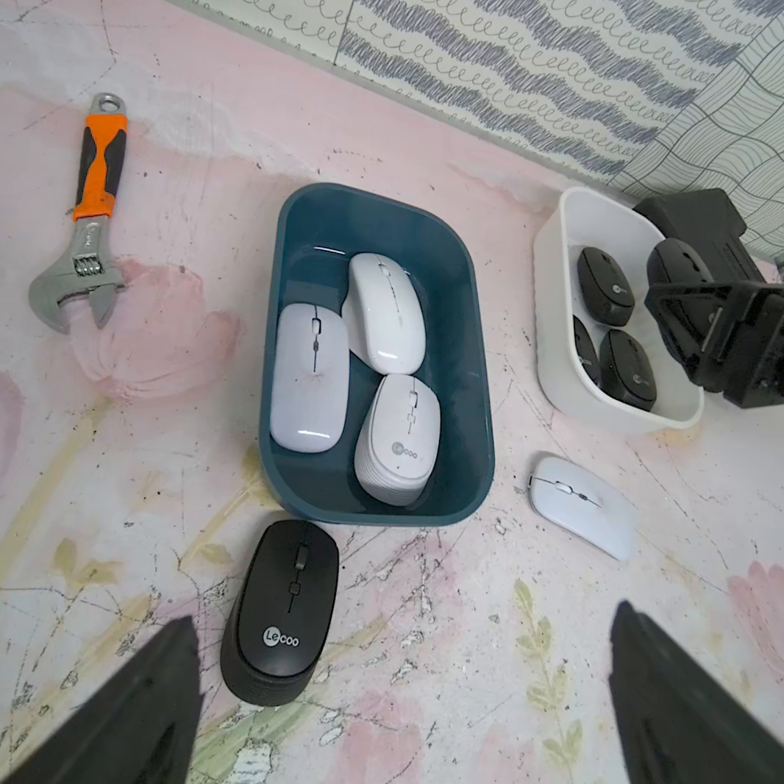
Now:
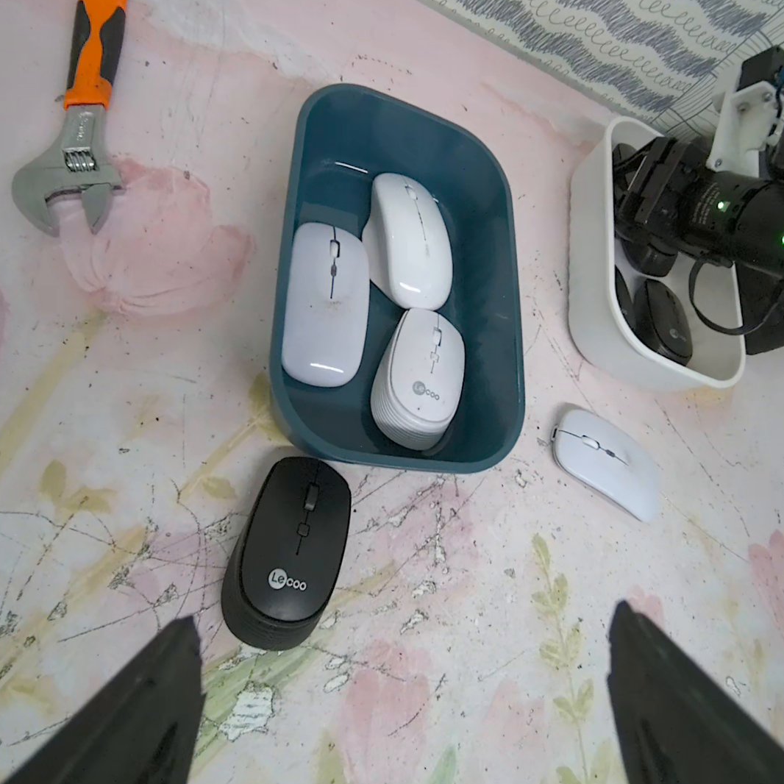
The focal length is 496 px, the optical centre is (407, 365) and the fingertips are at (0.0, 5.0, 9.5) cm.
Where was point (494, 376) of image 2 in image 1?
[468, 432]
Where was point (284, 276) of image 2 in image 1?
[271, 354]
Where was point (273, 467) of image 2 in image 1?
[265, 531]
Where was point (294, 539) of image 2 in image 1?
[286, 598]
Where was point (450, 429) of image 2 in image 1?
[429, 485]
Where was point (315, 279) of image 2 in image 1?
[299, 355]
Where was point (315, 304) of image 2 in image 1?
[299, 378]
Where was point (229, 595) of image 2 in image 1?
[227, 655]
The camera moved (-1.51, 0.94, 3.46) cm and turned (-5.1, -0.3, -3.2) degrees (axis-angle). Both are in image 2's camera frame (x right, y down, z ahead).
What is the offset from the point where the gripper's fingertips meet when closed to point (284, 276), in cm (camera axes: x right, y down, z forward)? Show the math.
Match in image 1: (271, 354)
Lens distortion: small, but non-square pixels can throw off triangulation
Depth by eye ≈ 27.8 cm
Right of the camera ≈ -6.9 cm
Down from the camera ≈ -4.7 cm
Offset = (right, down, depth) − fingertips = (-6.9, -4.7, 27.8) − (0.0, 5.0, 9.5) = (-6.9, -9.7, 18.3) cm
If I closed now, would that point be between the fingertips? no
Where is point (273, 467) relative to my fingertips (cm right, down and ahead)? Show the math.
Match in image 1: (265, 531)
Lens distortion: small
Without the rotation = (265, 531) rotated by (5.1, 0.3, 3.2) degrees = (264, 475)
Shift in x = 264 − 273 = -9 px, too small to triangulate
Depth by eye ≈ 29.2 cm
Right of the camera ≈ -7.9 cm
Down from the camera ≈ 5.6 cm
Offset = (right, down, depth) − fingertips = (-7.9, 5.6, 29.2) − (0.0, 5.0, 9.5) = (-7.9, 0.6, 19.7) cm
If I closed now, would that point be between the fingertips? no
